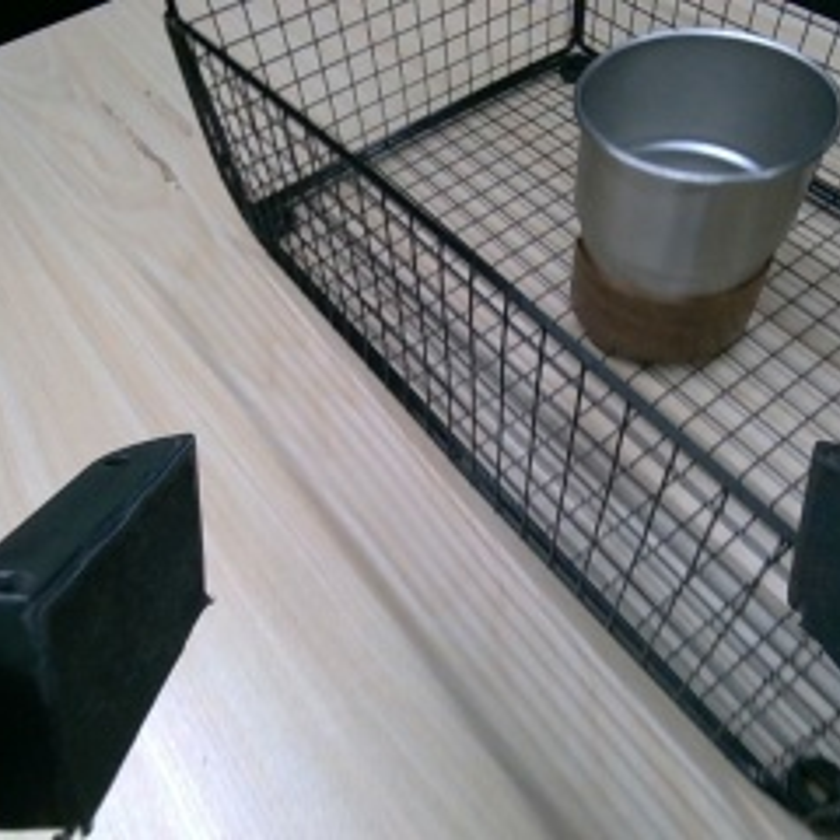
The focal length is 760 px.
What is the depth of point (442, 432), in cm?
27.3
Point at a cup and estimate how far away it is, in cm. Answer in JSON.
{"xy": [708, 110], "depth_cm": 26.8}
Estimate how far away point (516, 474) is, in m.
0.264
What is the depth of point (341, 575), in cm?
25.0
